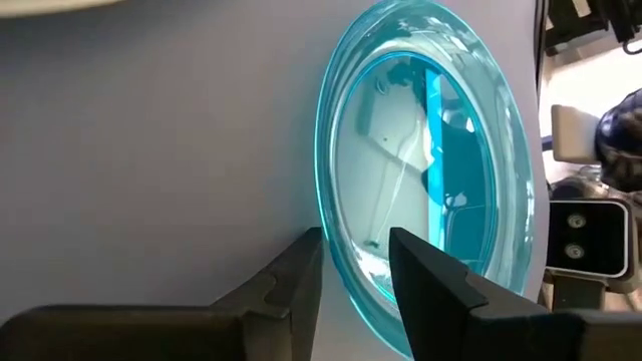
Question: Fingertips to the small translucent blue plate near x=431, y=171, what's the distance?
Answer: The gap is 69 millimeters.

